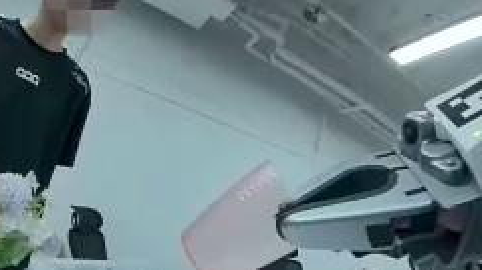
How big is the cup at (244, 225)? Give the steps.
Real size ~ 8.2 cm
Edge pixels: (189, 258), (277, 207)
Size in the image = sqrt((277 - 189)**2 + (258 - 207)**2) = 102 px
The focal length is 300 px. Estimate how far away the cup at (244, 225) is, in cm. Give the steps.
Depth = focal length * real size / size in the image = 300 * 8.2 / 102 = 24.1 cm
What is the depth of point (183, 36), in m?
2.741
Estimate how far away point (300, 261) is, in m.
3.330
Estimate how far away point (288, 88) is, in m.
3.372
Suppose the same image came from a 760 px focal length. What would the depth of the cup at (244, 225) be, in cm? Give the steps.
Depth = focal length * real size / size in the image = 760 * 8.2 / 102 = 61.1 cm
